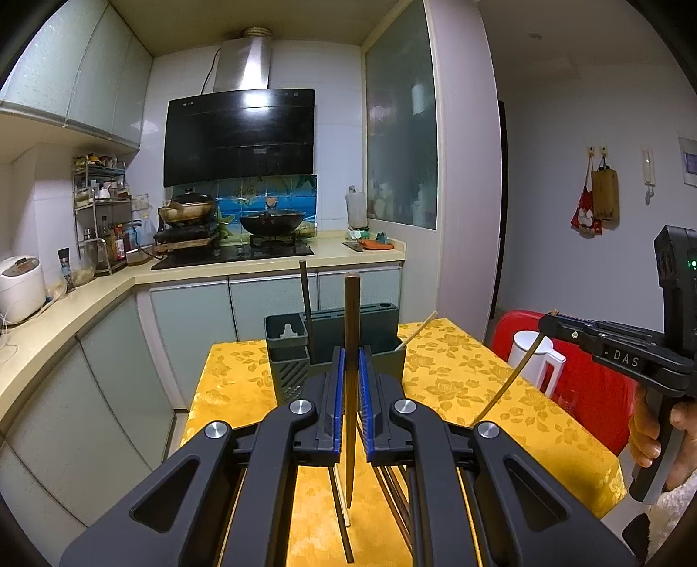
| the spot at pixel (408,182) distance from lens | 1.087 metres |
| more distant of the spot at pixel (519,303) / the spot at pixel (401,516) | The spot at pixel (519,303) |
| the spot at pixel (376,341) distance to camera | 0.435 metres |
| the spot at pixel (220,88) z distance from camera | 1.051 metres |
